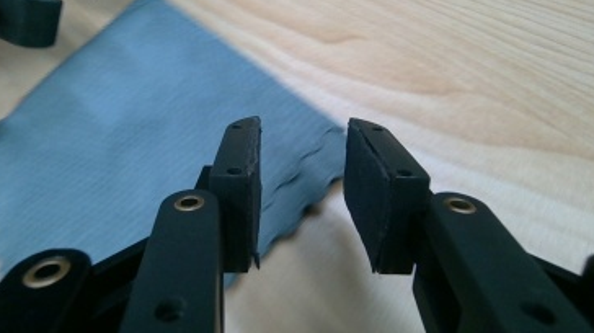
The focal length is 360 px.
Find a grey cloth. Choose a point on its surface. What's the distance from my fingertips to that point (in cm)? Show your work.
Where the fingertips would meet: at (303, 157), depth ≈ 11.2 cm
Grey cloth: at (67, 172), depth ≈ 13.4 cm
Forward = object depth - fingertip depth = 13.4 - 11.2 = 2.2 cm
Right of the fingertips ≈ -8.7 cm
Down from the fingertips ≈ 0.7 cm
Total distance = √(forward² + right² + down²) = √(2.2² + (-8.7)² + 0.7²) = 9.0 cm
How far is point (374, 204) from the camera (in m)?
0.07
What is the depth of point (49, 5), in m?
0.13
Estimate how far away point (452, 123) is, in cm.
13.7
